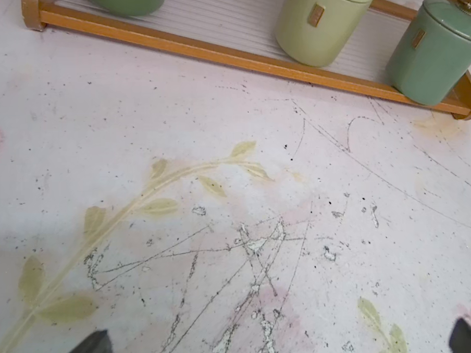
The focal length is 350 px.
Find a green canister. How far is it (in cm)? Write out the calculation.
Position in the image: (445, 38)
Edge pixels: (407, 27), (465, 71)
Size in the image = sqrt((465 - 407)**2 + (71 - 27)**2) = 73 px
Physical size ~ 7.6 cm
Distance = focal length * physical size / size in the image = 350 * 7.6 / 73 = 36.4 cm
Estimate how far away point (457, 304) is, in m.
0.315
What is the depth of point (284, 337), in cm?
24.4
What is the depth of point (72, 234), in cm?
22.6
